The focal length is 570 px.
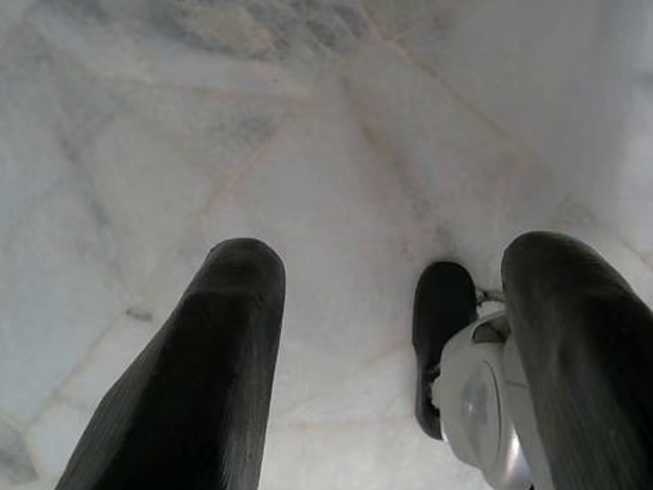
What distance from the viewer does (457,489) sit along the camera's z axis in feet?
2.103

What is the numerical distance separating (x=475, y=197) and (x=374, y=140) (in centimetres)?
13.0

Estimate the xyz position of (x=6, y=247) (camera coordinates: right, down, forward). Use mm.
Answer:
(-375, 2, 692)

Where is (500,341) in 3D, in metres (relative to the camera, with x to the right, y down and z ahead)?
(0.109, 0.061, 0.357)

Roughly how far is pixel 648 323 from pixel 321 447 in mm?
621

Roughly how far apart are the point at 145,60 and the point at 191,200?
17.0 centimetres

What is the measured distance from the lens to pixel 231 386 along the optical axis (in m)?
0.065

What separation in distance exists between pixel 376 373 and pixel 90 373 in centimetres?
33.2

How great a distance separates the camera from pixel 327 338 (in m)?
0.652

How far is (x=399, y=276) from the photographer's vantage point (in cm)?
64.4

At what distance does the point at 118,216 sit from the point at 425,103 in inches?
14.78

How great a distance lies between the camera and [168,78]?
66.8 cm

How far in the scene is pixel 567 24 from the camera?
62.6cm

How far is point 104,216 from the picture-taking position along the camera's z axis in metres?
0.678

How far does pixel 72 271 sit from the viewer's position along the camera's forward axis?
2.242ft

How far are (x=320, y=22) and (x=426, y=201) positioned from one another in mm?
236

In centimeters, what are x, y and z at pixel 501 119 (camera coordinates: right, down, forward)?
(19.5, -14.0, 63.2)

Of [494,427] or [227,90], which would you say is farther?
[227,90]

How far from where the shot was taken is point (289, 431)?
65.7 centimetres

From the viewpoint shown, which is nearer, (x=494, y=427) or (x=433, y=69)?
(x=494, y=427)
